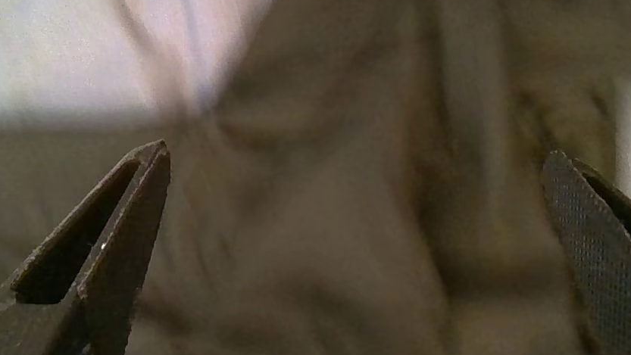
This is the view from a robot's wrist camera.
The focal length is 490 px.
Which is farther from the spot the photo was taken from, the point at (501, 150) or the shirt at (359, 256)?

The shirt at (359, 256) is deeper.

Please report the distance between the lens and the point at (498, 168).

Depth: 0.195 m.

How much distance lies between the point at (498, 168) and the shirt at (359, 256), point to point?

Looks like 0.073 m.

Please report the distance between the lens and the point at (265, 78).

Looks like 0.215 m.

